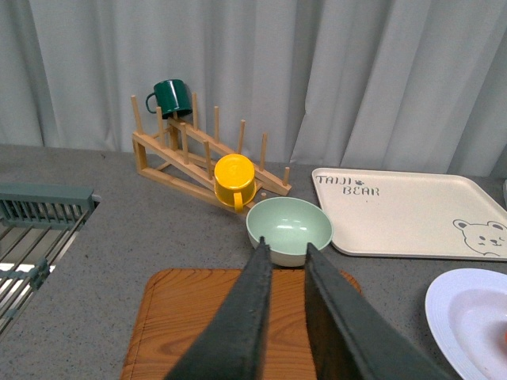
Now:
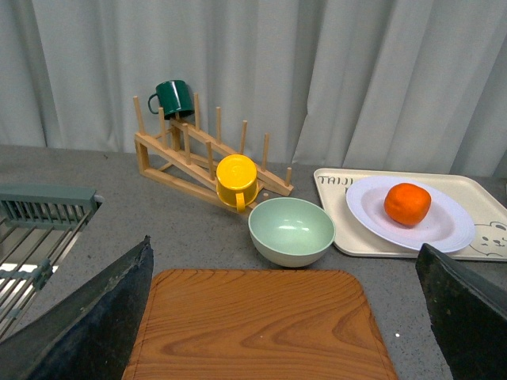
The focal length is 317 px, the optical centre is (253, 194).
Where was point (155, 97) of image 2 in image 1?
[153, 97]
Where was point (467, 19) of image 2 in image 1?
[465, 19]
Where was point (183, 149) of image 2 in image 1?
[181, 148]
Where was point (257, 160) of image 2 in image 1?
[255, 159]
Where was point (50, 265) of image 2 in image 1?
[47, 265]
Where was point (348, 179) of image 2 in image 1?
[346, 178]
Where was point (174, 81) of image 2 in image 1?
[172, 80]
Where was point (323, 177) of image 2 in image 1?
[321, 177]
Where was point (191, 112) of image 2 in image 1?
[189, 111]
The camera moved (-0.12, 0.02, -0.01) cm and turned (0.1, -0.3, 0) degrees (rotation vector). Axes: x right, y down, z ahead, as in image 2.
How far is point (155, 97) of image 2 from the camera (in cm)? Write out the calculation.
Match in image 1: (153, 97)
Lens distortion: small
Without the rotation = (153, 97) rotated by (-0.1, 0.3, 0) degrees = (155, 98)
Parallax in y = 98 - 97 = 1 px, too small to triangulate
Depth by eye ≈ 71.0 cm
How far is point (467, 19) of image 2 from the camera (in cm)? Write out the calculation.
Match in image 1: (465, 19)
Lens distortion: small
Without the rotation = (465, 19) rotated by (-0.1, 0.3, 0) degrees = (467, 19)
Parallax in x = 467 - 467 = 0 px, too small to triangulate
Depth by eye ≈ 59.4 cm
